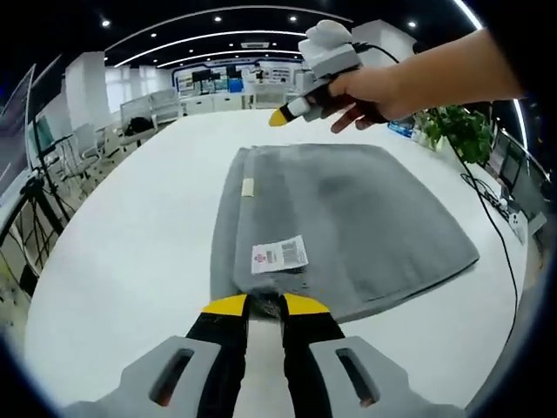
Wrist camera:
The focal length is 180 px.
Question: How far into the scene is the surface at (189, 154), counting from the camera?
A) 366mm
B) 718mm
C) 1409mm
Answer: A

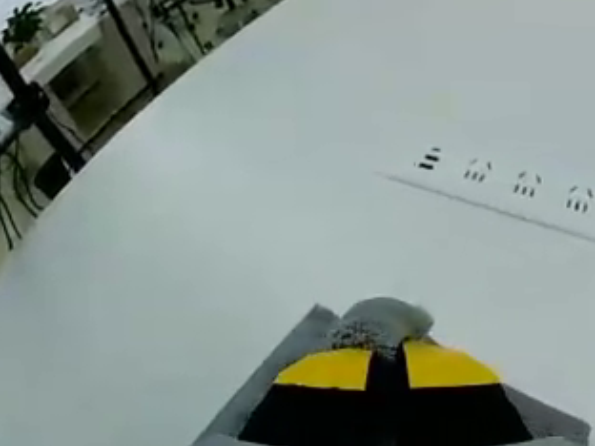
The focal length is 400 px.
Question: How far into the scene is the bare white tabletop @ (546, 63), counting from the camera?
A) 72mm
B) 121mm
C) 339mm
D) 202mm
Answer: C

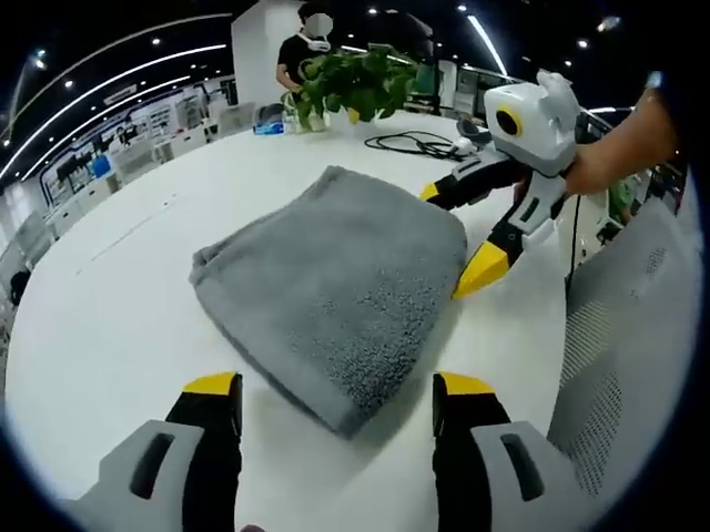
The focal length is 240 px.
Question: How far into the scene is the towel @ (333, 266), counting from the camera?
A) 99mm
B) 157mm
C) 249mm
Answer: B

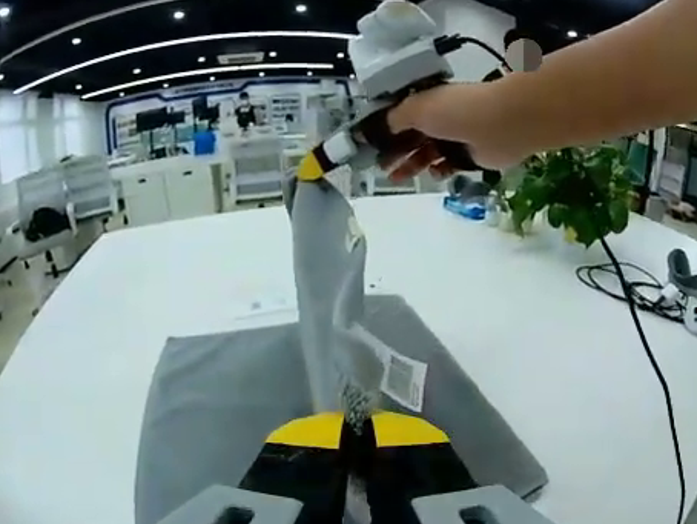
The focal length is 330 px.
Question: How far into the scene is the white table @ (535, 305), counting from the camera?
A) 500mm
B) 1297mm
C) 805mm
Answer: A

